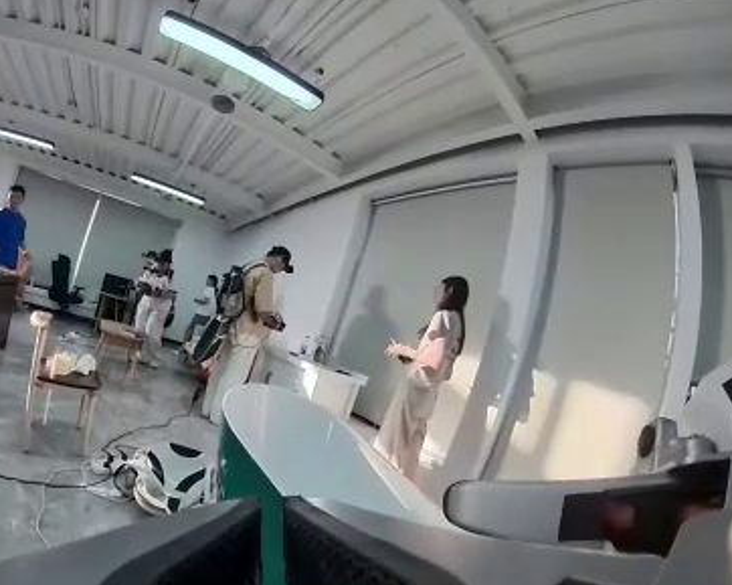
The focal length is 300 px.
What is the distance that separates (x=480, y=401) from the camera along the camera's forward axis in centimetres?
180.2

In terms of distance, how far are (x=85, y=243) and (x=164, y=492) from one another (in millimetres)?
4533

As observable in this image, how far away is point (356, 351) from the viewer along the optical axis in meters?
2.838

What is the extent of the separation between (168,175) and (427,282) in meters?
4.088

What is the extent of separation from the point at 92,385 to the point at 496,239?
274.2 cm

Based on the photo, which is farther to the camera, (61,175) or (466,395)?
(61,175)

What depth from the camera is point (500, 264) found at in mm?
2249

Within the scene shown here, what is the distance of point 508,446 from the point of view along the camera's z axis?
5.543ft

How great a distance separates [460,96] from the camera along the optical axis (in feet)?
7.272

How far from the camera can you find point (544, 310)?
1877 mm

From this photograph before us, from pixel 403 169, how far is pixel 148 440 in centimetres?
312.7

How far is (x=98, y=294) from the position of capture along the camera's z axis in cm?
348.0

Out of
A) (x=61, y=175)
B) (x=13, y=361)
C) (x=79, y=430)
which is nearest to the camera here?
(x=79, y=430)

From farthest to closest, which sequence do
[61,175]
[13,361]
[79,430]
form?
[61,175] > [13,361] > [79,430]

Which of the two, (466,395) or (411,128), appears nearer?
(466,395)

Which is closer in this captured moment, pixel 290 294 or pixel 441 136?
pixel 441 136

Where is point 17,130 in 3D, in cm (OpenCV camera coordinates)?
(-456.7, -270.4, 238.5)

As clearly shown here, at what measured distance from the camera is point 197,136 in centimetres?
318.5

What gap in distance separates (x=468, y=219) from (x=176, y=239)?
4085 millimetres

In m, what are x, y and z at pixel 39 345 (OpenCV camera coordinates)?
(-1.433, 0.176, 0.850)

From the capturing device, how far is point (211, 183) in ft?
13.665

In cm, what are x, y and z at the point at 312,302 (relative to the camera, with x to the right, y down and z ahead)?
(-56.3, 10.1, 327.1)

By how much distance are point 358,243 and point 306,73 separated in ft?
5.417
